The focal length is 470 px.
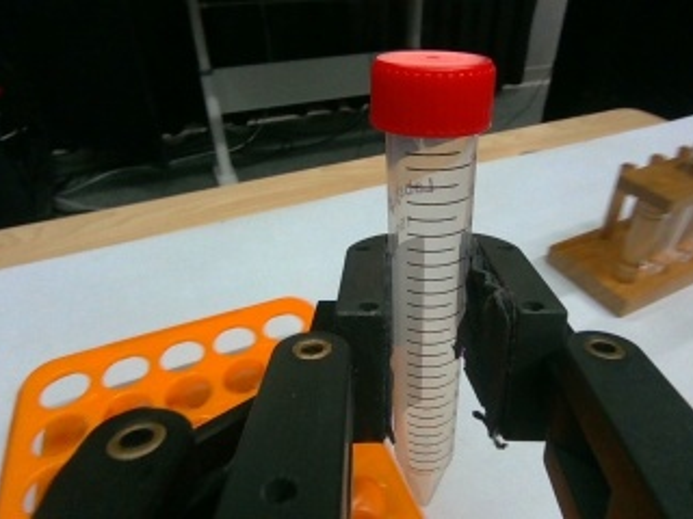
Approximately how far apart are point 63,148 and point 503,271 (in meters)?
2.114

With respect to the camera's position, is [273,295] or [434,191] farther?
[273,295]

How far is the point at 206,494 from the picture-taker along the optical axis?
2.47 inches

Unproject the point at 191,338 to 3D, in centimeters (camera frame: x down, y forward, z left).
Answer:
(3.6, 21.9, 7.0)

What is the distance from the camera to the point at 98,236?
0.406m

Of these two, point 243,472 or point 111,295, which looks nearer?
point 243,472

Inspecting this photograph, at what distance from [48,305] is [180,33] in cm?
186.6

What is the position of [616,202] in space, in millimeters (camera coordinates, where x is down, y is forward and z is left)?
(-40, 308, -185)

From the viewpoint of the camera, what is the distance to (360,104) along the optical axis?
91.18 inches

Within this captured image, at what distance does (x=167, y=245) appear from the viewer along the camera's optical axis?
0.362 metres

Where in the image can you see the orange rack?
(144,375)

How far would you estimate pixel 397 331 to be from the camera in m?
0.090

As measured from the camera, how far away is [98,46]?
1443mm

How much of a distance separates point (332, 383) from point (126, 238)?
384 millimetres

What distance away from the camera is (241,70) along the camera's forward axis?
1.613m

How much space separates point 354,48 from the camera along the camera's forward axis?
1996 millimetres

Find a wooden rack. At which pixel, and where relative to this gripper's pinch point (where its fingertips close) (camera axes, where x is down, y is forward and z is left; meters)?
[685,232], offset (-0.026, 0.183, -0.208)

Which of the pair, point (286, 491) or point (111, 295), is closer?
point (286, 491)

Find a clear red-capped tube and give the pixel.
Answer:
(427, 269)

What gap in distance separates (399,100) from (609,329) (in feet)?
0.884
